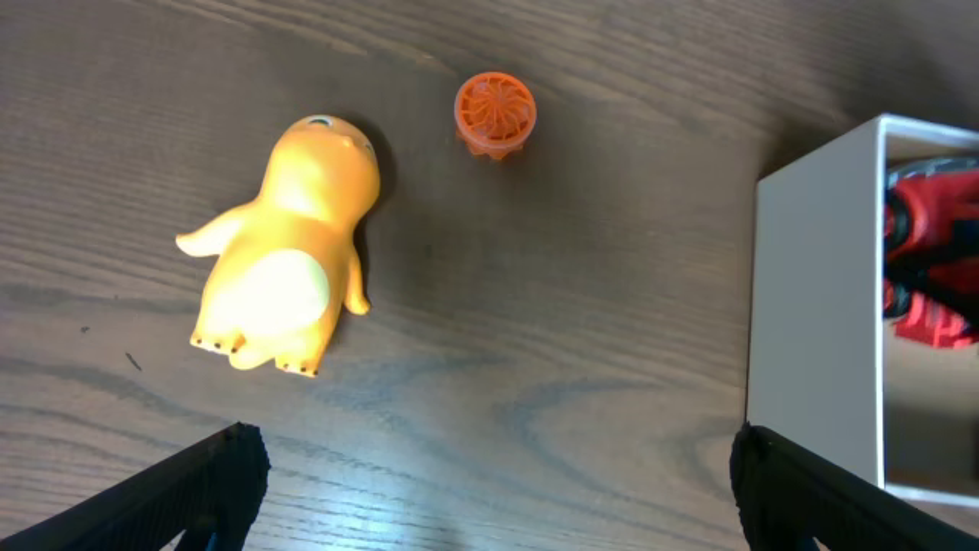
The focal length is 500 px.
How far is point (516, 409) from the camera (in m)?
0.306
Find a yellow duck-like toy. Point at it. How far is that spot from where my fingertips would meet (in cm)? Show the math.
Where the fingertips would meet: at (488, 453), depth ≈ 9.5 cm
Yellow duck-like toy: at (283, 280), depth ≈ 23.9 cm
Ahead = object depth − fingertip depth = 23.9 − 9.5 = 14.4 cm
Right of the fingertips ≈ -10.0 cm
Down from the fingertips ≈ -3.2 cm
Total distance = √(ahead² + right² + down²) = √(14.4² + (-10.0)² + (-3.2)²) = 17.8 cm
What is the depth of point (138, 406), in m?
0.280
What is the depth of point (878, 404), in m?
0.220
